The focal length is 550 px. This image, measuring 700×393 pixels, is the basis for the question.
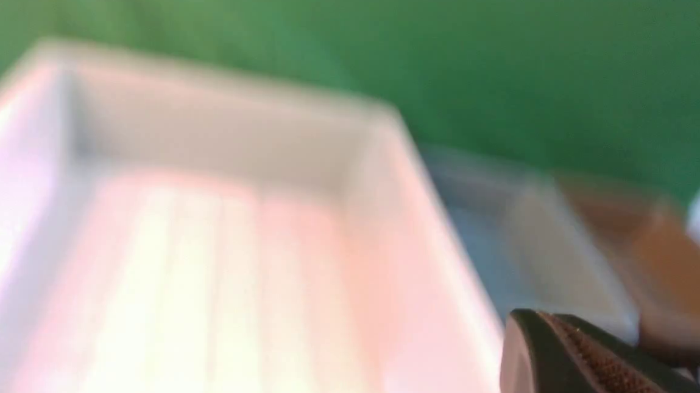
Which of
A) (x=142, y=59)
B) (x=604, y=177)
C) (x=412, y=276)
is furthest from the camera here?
(x=604, y=177)

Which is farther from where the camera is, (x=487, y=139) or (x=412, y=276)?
(x=487, y=139)

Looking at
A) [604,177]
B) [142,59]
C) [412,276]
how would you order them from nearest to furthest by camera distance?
[412,276] → [142,59] → [604,177]

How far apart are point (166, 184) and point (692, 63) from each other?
2.143ft

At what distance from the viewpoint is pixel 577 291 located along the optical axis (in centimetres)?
62.8

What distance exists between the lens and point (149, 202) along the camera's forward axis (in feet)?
2.001

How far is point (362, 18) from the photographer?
603 mm

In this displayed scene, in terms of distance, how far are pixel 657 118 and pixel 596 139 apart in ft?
0.262

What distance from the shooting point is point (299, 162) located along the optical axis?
665mm

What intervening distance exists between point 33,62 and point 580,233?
64.4 centimetres

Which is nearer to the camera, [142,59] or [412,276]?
[412,276]

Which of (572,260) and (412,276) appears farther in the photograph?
(572,260)

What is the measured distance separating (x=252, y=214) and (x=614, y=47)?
46.9cm

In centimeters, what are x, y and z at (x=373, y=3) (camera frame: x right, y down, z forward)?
(2.5, -20.7, 59.4)

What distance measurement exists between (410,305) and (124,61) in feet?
1.320

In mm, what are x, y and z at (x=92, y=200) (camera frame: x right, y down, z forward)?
(-275, 4, 588)

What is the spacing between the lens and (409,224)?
20.86 inches

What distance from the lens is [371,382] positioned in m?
0.491

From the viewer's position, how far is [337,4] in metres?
0.592

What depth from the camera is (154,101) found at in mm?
600

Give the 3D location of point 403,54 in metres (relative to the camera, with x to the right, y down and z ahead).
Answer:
(0.060, -0.162, 0.632)

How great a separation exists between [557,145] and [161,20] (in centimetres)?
51.9

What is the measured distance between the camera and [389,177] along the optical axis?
0.603m
